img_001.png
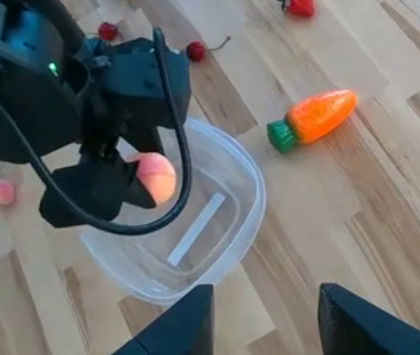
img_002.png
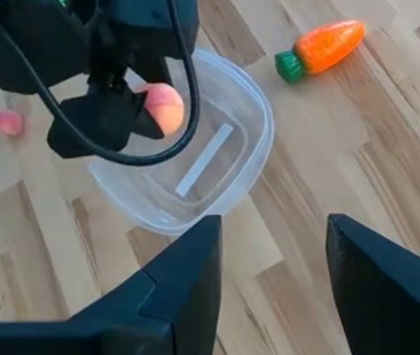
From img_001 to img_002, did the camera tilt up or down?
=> Down.
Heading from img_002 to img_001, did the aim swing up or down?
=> Up.
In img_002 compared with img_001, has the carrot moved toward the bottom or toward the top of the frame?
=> Toward the top.
